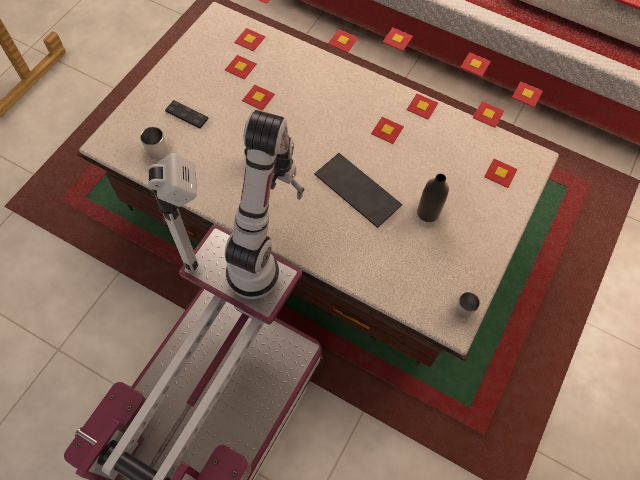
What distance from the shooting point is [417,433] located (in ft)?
7.790

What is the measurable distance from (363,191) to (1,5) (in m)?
2.444

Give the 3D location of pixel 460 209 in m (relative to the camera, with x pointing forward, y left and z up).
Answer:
(2.284, -0.525, 0.114)

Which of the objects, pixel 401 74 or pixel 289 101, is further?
pixel 401 74

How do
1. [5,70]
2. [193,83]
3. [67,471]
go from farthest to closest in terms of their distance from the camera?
[5,70] → [193,83] → [67,471]

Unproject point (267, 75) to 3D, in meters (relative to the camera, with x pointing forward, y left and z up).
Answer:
(2.554, 0.219, 0.687)

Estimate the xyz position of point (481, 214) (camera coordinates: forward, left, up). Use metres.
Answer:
(2.277, -0.602, 0.095)

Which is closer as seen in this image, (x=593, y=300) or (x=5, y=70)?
(x=593, y=300)

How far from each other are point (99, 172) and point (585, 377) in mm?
2323

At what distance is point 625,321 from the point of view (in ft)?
8.554

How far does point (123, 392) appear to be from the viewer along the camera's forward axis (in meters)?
2.032

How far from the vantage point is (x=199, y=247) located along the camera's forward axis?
2.022 m

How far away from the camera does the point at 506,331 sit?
256.1 cm

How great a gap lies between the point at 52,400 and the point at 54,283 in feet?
1.655

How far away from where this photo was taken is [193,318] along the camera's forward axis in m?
2.319

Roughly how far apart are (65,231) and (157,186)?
144.1 centimetres

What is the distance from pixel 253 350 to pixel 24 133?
5.466 ft

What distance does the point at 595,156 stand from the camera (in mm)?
2989

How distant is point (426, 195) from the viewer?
2.123 metres

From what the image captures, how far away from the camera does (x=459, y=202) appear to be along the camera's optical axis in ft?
7.539

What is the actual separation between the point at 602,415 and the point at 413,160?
1.261m

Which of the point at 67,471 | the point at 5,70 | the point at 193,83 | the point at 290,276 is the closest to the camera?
the point at 290,276

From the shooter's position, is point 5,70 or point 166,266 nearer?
point 166,266
